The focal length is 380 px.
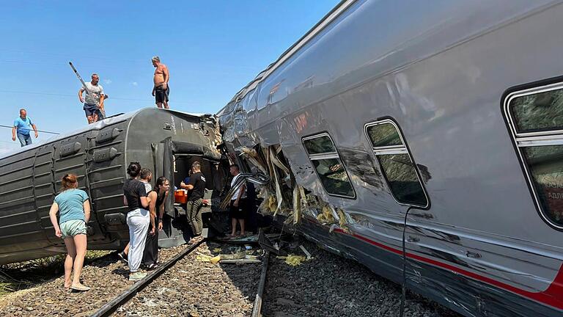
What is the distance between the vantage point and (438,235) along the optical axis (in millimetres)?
2816

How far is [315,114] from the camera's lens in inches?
144

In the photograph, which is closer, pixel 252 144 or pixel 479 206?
pixel 479 206

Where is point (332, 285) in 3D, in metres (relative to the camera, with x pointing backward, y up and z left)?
(-5.01, -1.69, -0.68)

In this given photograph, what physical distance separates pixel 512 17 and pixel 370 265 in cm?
319

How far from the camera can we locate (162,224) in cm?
718

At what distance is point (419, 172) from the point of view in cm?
270

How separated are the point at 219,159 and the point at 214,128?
0.84 m

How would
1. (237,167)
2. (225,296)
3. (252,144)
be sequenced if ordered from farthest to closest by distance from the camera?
(237,167), (252,144), (225,296)

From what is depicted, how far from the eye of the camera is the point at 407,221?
10.3ft

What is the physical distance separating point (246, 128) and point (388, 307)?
3.47 meters

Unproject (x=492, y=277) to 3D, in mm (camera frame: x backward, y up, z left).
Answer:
(-2469, -779, -1378)

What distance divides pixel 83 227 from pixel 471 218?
507 cm

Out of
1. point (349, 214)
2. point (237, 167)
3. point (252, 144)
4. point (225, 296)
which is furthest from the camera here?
point (237, 167)

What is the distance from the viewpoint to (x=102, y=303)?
185 inches

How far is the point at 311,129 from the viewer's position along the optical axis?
388 centimetres

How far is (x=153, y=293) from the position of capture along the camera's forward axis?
504cm

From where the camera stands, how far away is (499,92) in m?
1.92

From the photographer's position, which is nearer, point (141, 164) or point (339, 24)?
point (339, 24)

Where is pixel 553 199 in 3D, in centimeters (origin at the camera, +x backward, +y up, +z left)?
(-196, -21, -141)

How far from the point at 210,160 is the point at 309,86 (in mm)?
5906

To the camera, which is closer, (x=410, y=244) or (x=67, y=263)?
(x=410, y=244)

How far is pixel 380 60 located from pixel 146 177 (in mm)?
4492
